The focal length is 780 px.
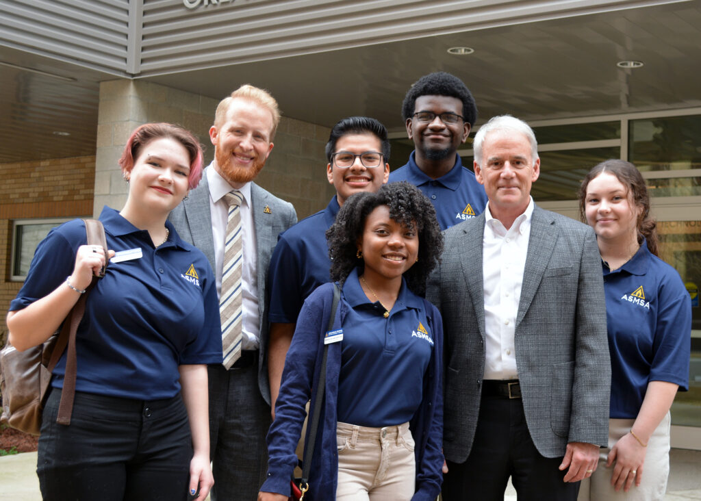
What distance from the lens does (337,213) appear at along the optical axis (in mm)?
3498

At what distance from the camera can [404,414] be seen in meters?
2.94

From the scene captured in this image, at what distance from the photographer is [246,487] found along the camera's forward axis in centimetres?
362

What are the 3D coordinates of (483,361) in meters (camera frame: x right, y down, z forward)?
(0.54, 0.45, 3.15)

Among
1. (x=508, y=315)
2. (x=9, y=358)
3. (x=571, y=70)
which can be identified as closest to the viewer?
(x=9, y=358)

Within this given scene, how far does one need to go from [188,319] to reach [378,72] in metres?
5.81

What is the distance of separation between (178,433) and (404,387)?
85 cm

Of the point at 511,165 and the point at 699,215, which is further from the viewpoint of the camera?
the point at 699,215

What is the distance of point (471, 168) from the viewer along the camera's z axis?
10539mm

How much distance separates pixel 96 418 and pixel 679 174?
8.14 metres

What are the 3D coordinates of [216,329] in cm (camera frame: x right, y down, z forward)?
(-54, 32, 312)

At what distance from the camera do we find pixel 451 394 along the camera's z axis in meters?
3.22

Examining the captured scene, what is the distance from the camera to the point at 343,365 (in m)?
2.90

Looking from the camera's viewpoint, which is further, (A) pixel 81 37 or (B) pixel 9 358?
(A) pixel 81 37

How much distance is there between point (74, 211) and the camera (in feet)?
47.3

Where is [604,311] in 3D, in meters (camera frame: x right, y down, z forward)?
(1.02, 0.24, 3.12)

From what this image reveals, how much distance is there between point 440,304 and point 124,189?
5892mm

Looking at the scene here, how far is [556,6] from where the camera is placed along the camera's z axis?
6277 mm

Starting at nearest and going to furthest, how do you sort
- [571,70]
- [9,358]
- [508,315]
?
[9,358], [508,315], [571,70]

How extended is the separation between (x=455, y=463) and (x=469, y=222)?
3.39ft

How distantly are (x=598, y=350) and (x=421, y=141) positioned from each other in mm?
1483

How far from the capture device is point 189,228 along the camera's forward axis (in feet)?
11.8

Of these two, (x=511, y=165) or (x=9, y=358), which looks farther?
(x=511, y=165)
